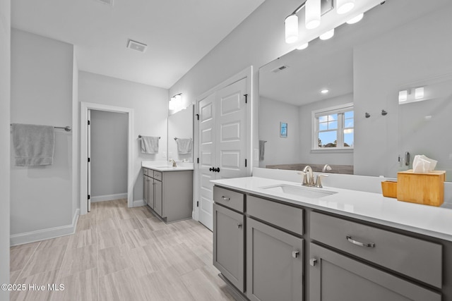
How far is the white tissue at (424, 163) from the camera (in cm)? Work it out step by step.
Edge pixels: (412, 163), (436, 163)
Real span ≈ 12.0 cm
Span in pixels = 436 - 412 = 24 px
Focal length ≈ 190 px
Distance from the camera = focal length × real span / span in pixels = 190 × 12.0 / 24 = 95.0 cm
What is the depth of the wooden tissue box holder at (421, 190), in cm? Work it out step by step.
Edge pixels: (396, 188), (444, 188)
Real span ≈ 22.8 cm
Span in pixels = 444 - 396 = 48 px
Distance from the camera = focal length × real span / span in pixels = 190 × 22.8 / 48 = 90.2 cm
